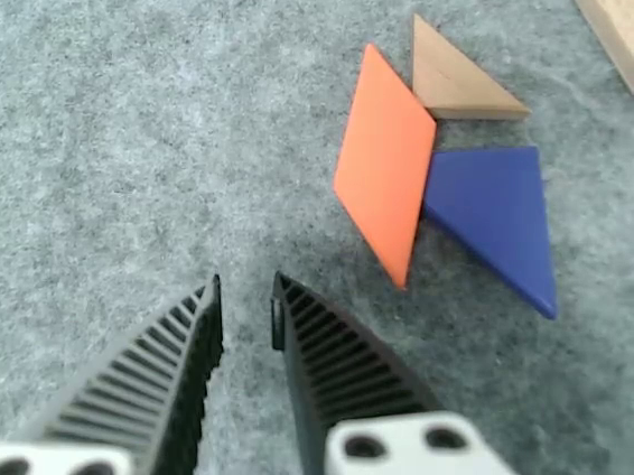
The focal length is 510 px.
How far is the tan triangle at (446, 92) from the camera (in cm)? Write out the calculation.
Actual span ≈ 1.9 cm
Edge pixels: (430, 111), (472, 62)
Span in the image = √((472 - 430)² + (111 - 62)²) = 65 px
Depth = focal length × actual span / span in the image = 510 × 1.9 / 65 = 14.9 cm
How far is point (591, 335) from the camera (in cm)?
13.5
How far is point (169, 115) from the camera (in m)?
0.17
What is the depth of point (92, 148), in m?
0.17
